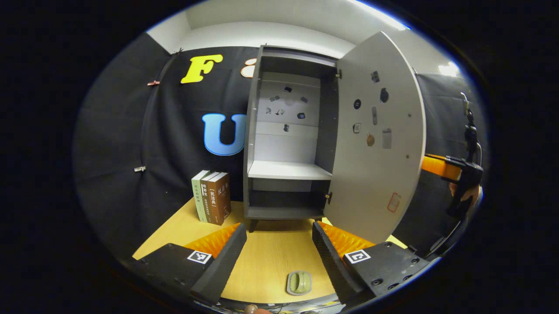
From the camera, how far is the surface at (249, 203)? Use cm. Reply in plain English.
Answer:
Looking through the camera, the surface at (249, 203) is about 57.8cm away.
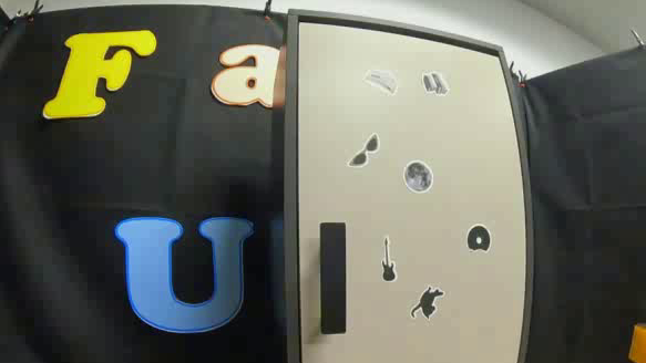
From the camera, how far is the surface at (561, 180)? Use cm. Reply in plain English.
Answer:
Looking through the camera, the surface at (561, 180) is about 114.8cm away.
